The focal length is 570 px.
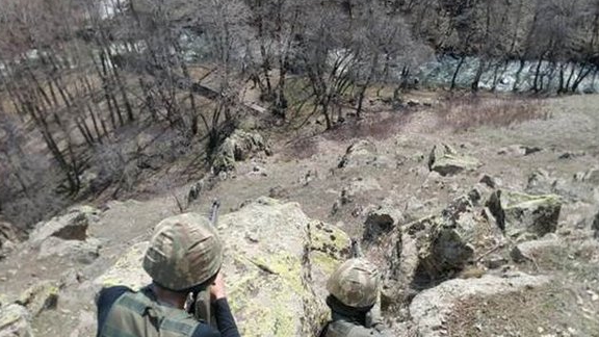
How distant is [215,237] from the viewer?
138 inches

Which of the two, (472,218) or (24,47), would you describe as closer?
(472,218)

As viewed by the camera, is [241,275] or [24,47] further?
[24,47]

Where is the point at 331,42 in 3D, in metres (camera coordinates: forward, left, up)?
(34.50, -1.94, 7.68)

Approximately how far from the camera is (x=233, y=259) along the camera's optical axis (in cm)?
540

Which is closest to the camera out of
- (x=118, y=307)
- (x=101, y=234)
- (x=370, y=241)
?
(x=118, y=307)

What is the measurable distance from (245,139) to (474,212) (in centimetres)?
2047

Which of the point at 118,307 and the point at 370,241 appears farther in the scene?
the point at 370,241

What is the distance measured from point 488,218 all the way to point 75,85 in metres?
37.2

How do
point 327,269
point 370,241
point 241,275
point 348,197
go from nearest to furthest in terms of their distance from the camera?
point 241,275 < point 327,269 < point 370,241 < point 348,197

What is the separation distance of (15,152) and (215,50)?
45.0 feet

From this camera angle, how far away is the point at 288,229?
645 centimetres

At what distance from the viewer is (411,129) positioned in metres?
30.2

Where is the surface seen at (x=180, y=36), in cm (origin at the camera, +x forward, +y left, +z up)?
(4093, 848, 939)

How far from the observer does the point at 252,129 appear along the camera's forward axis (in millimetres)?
33940

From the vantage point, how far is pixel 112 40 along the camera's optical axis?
3949 centimetres

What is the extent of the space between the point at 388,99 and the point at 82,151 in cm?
2035

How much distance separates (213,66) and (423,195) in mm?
27910

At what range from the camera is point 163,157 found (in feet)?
112

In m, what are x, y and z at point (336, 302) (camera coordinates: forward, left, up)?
(4.77, -0.31, -1.13)

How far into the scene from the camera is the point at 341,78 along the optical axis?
119 ft

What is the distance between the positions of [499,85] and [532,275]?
117ft

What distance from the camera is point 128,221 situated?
22.8 m
